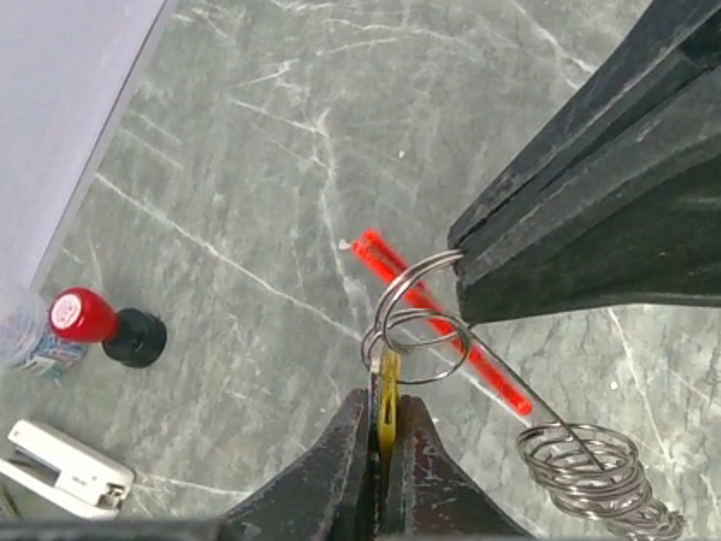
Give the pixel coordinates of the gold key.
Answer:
(384, 376)

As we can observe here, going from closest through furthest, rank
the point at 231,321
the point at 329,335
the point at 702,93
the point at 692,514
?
the point at 702,93 < the point at 692,514 < the point at 329,335 < the point at 231,321

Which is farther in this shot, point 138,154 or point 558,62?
point 138,154

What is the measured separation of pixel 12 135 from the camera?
0.569 meters

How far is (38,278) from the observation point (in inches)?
22.91

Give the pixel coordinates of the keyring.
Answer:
(425, 305)

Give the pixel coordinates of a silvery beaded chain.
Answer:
(594, 467)

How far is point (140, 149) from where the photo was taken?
23.12 inches

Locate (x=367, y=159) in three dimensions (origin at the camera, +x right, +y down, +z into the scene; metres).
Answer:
(0.006, -0.079, 0.494)

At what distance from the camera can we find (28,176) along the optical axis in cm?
58.6

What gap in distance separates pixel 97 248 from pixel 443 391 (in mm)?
318

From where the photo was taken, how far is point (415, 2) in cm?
53.3

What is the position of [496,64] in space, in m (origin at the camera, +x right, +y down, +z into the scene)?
(0.097, -0.145, 0.482)

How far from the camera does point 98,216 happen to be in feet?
1.891

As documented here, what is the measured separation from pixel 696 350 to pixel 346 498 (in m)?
0.332

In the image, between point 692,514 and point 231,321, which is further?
point 231,321

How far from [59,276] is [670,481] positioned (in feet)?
1.576

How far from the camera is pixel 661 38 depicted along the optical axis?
8.6 centimetres

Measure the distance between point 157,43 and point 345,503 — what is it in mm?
616

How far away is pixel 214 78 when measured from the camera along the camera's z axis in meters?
0.585
